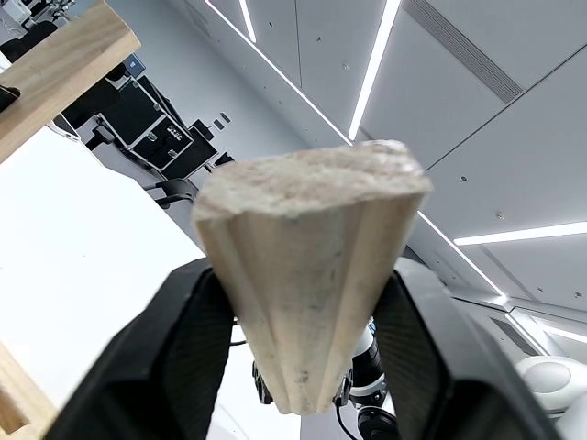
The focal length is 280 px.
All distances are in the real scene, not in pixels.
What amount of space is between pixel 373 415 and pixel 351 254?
0.37m

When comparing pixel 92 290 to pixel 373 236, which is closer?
pixel 373 236

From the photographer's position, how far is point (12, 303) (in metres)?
0.24

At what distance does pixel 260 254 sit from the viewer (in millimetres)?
62

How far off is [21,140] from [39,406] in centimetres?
17.5

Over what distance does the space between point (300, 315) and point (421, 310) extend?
0.03 metres

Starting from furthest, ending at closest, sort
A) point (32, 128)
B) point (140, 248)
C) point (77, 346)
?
point (140, 248), point (77, 346), point (32, 128)

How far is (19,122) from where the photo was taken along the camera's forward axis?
0.18 m

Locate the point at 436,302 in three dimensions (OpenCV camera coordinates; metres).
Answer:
(0.030, 0.014, 0.062)

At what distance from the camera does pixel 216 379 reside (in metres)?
0.07

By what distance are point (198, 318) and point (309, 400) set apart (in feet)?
0.29

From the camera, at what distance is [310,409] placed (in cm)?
13.6

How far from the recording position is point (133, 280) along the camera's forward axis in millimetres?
411

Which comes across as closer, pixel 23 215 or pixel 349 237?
pixel 349 237

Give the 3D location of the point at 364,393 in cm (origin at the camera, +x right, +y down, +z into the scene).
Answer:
(8.2, 19.5, 35.2)

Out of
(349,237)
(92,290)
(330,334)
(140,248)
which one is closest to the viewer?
(349,237)

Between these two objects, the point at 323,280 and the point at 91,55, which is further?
the point at 91,55

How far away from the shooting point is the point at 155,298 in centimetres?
6.6

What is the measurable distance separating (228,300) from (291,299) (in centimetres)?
2.0

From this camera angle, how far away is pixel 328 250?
2.40 inches

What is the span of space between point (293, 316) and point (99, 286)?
0.37 m

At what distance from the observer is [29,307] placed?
0.811 ft

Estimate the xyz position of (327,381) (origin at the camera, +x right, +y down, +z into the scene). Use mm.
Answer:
(12, 60, 117)
